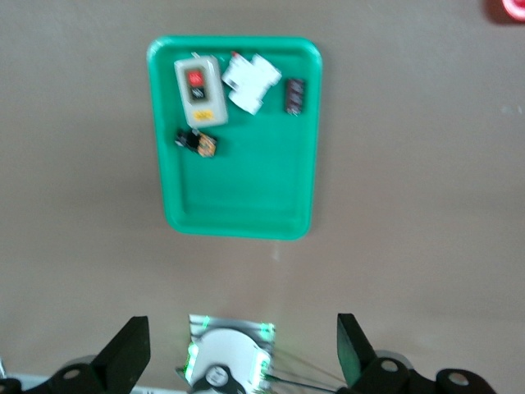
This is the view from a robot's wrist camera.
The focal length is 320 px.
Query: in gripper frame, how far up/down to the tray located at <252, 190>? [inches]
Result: The up/down move of the end effector in its own frame that lines it up with the tray located at <252, 190> is 1.7 in up.
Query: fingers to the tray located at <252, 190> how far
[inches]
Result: The distance separating the tray located at <252, 190> from the fingertips is 16.5 in.
